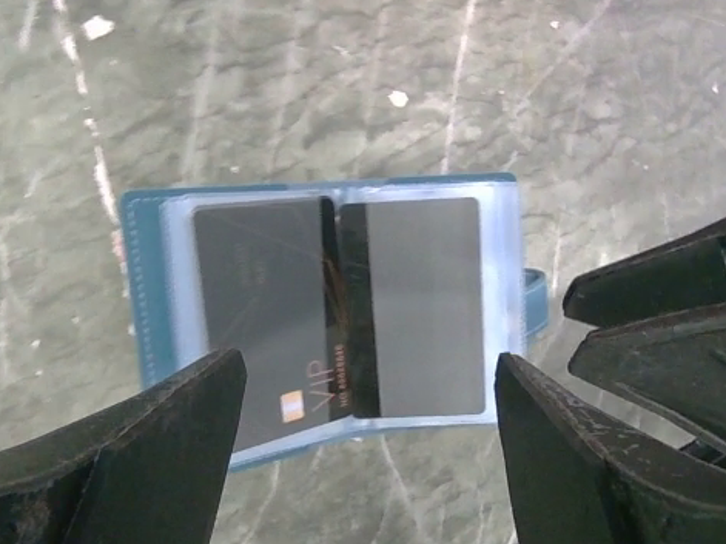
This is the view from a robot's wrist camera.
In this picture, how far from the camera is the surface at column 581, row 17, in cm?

roughly 29.6 cm

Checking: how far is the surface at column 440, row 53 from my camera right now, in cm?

roughly 25.8 cm

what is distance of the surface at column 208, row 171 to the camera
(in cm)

roughly 21.6 cm

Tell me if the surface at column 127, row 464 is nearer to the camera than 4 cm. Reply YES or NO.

NO

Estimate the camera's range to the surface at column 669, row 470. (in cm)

roughly 6.7 cm

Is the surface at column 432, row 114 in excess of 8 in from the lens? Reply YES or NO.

YES

